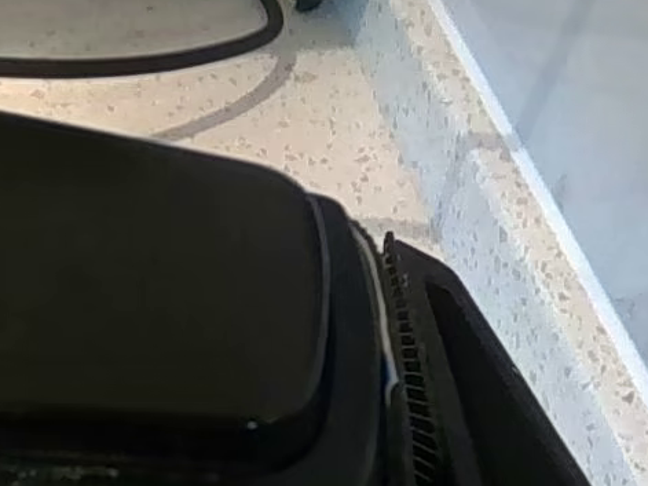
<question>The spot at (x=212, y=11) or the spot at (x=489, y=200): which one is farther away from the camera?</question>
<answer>the spot at (x=212, y=11)</answer>
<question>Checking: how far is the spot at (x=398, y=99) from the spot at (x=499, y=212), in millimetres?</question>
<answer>79 millimeters</answer>
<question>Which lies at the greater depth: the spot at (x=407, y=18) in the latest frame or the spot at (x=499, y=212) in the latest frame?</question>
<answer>the spot at (x=407, y=18) in the latest frame</answer>
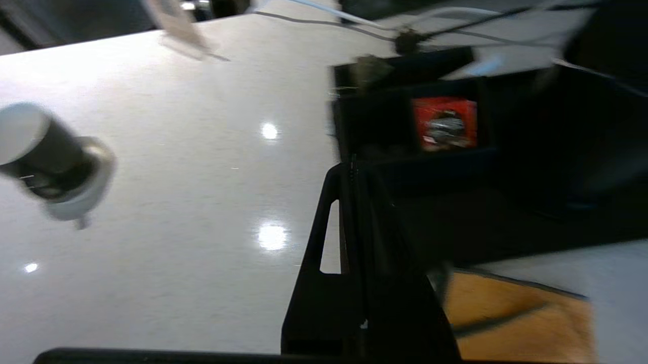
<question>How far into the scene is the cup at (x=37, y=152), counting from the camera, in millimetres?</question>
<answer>363 millimeters</answer>
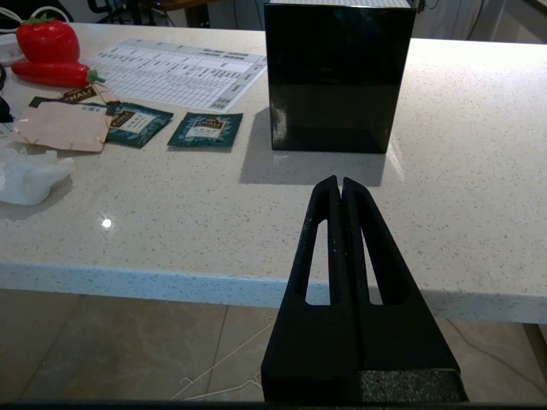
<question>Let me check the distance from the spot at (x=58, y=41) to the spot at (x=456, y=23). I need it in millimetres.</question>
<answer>1761 millimeters</answer>
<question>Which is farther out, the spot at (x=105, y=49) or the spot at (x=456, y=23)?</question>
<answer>the spot at (x=456, y=23)</answer>
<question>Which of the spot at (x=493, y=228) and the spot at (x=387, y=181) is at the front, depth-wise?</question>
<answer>the spot at (x=493, y=228)</answer>
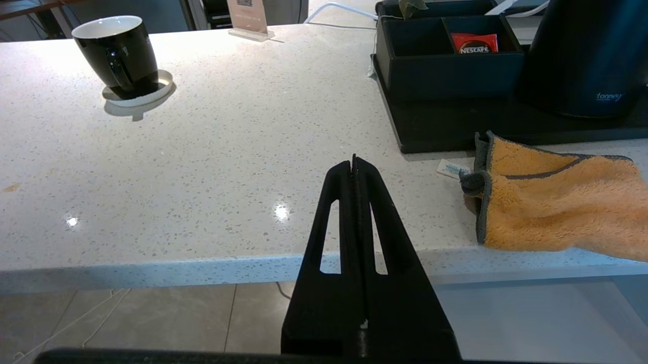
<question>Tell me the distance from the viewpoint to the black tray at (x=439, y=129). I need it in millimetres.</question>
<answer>362 millimeters</answer>
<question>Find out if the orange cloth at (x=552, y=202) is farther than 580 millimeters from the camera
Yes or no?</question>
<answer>no</answer>
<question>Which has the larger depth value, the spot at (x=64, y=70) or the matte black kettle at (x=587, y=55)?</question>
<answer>the spot at (x=64, y=70)</answer>
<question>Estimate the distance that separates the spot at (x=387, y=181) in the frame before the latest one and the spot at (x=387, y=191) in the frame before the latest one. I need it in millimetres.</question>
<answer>16 millimeters</answer>
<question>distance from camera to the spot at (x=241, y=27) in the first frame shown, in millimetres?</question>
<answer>383 millimeters</answer>
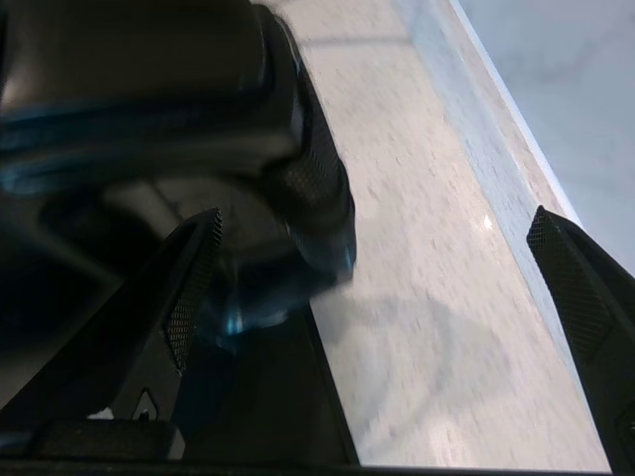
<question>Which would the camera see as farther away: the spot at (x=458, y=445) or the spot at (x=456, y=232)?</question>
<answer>the spot at (x=456, y=232)</answer>
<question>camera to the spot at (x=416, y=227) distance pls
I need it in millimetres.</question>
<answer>251 millimeters</answer>
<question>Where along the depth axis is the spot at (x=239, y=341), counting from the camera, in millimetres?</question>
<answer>215 millimeters</answer>
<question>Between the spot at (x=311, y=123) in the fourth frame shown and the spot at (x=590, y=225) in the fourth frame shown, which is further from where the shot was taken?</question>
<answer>the spot at (x=311, y=123) in the fourth frame shown</answer>
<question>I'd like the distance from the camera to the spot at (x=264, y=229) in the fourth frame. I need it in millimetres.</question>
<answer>277 millimeters</answer>
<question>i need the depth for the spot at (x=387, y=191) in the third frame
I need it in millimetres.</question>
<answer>377 millimeters</answer>
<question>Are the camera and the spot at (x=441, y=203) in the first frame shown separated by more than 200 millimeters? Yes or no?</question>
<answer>yes</answer>
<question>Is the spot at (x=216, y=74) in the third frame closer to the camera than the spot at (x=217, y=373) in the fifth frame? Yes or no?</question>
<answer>no</answer>
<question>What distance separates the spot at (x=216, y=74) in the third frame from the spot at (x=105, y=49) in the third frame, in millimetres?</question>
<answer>244 millimeters</answer>
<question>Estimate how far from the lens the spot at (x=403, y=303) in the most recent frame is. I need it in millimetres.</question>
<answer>234 millimeters</answer>
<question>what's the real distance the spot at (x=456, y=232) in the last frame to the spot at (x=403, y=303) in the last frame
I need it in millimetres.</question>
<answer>55 millimeters</answer>
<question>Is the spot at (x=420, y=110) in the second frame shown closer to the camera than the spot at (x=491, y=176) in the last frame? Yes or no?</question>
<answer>no</answer>
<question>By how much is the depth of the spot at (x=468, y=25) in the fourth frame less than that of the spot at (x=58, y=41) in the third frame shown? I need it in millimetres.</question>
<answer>170 millimeters</answer>
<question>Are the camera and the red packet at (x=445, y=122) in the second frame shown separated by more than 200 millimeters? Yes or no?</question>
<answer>yes</answer>
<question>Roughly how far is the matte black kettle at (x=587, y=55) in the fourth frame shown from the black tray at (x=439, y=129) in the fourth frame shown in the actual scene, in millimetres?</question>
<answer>175 millimeters</answer>
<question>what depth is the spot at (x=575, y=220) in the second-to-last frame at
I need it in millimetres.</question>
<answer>251 millimeters</answer>
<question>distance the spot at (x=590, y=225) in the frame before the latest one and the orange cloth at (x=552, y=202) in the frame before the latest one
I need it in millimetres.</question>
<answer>30 millimeters</answer>
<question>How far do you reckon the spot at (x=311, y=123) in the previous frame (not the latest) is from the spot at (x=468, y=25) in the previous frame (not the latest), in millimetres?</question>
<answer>245 millimeters</answer>
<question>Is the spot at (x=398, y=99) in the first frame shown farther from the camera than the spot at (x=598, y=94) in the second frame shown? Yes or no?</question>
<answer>yes</answer>
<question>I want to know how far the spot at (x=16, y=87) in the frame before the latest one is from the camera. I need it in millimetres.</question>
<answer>522 millimeters</answer>
